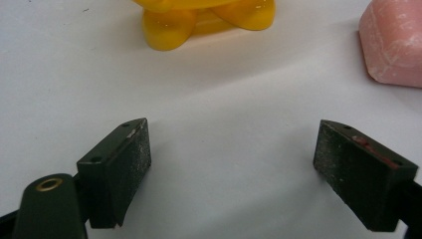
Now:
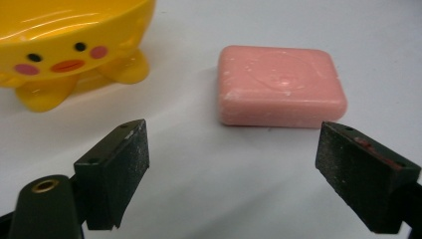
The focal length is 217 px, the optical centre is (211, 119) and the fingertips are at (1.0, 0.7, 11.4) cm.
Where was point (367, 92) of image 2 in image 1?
out of view
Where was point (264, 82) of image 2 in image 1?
out of view
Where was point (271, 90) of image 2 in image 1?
out of view
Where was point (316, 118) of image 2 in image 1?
out of view
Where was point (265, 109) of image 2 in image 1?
out of view
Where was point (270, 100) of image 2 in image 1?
out of view
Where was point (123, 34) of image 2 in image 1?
out of view
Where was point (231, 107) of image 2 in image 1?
[411, 55]
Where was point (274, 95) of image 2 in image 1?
out of view
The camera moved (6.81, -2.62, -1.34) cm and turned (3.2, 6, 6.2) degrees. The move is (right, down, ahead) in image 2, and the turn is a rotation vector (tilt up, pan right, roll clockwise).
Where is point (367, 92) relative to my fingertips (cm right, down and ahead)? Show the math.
In image 1: out of view, so can't triangulate
Depth by eye ≈ 16.8 cm
Right of the camera ≈ 12.3 cm
Down from the camera ≈ -2.2 cm
From the fingertips = (right, down, depth) - fingertips = (12.3, -2.2, 16.8) - (1.0, 0.7, 11.4) = (11.3, -2.9, 5.4) cm
If I closed now, would that point be between the fingertips? no
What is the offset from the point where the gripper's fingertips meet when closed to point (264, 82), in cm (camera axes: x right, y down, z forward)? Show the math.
In image 1: out of view, so can't triangulate
Depth by eye ≈ 12.9 cm
Right of the camera = (x - centre x) * depth / focal length = (264 - 211) * 12.9 / 217 = 3.2 cm
Down from the camera = (y - centre y) * depth / focal length = (82 - 119) * 12.9 / 217 = -2.2 cm
From the fingertips = (right, down, depth) - fingertips = (3.2, -2.2, 12.9) - (1.0, 0.7, 11.4) = (2.2, -2.9, 1.5) cm
If I closed now, would that point be between the fingertips? no
